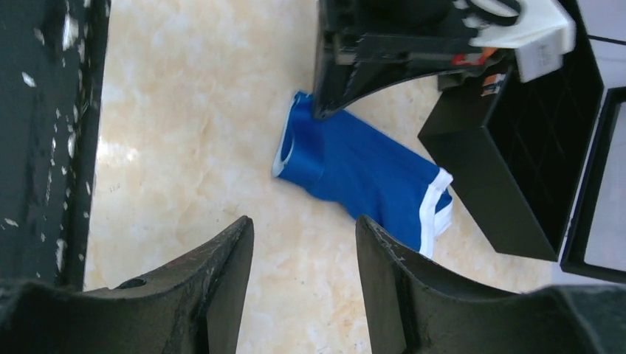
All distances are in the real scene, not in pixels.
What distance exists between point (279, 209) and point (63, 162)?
0.146 meters

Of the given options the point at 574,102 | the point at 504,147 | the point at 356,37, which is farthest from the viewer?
the point at 574,102

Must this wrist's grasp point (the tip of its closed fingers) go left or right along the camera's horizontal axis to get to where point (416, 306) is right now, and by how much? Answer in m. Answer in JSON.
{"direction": "right", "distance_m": 0.026}

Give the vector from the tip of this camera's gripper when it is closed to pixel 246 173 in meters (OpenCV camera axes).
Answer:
(-0.048, -0.025, 0.100)

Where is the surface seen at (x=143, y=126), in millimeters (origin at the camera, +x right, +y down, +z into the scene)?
(-111, -35, 208)

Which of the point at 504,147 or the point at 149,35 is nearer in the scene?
the point at 149,35

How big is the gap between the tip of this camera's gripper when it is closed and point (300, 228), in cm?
12.8

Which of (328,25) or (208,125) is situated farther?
(208,125)

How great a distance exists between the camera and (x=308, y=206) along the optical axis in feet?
0.919

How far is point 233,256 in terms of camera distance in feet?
0.356

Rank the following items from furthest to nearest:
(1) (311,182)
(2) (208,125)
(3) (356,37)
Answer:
(1) (311,182)
(2) (208,125)
(3) (356,37)

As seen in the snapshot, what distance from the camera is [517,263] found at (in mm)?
504

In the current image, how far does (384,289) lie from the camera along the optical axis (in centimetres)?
9.6

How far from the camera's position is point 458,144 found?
34.1 centimetres

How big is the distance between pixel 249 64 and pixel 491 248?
1.366 feet

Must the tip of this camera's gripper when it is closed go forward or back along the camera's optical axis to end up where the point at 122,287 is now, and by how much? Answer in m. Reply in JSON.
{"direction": "back", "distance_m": 0.077}

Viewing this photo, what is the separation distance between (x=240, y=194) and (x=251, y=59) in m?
0.107

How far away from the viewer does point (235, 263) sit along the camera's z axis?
11.2cm

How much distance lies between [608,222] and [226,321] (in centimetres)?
53.0

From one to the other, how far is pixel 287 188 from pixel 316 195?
0.025 metres

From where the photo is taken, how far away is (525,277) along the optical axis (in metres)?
0.519

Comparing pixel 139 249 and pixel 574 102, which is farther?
pixel 574 102

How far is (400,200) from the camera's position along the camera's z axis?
306 millimetres

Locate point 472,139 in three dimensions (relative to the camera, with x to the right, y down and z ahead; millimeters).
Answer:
(163, -40, 324)

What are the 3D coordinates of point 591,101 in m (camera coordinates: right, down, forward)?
(0.452, -0.126, 0.512)

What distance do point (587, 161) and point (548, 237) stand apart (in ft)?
0.516

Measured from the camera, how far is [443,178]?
13.04 inches
